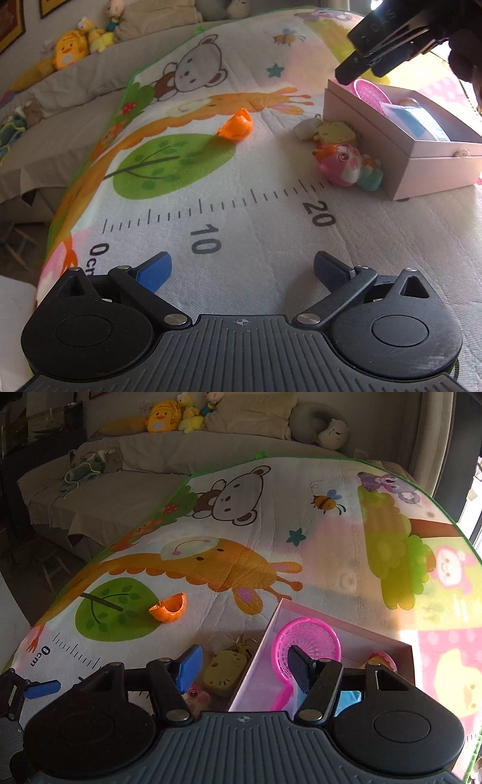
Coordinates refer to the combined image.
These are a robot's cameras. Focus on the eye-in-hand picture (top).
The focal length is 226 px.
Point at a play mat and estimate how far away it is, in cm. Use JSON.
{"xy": [241, 229], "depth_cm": 18.4}
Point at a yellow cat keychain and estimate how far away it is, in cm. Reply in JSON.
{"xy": [332, 131], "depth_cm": 24.8}
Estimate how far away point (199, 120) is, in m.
0.345
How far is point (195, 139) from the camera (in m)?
0.307
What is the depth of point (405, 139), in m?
0.158
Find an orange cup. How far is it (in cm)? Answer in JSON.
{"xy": [237, 128], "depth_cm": 27.0}
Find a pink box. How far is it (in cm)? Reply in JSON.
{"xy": [434, 169], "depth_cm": 16.6}
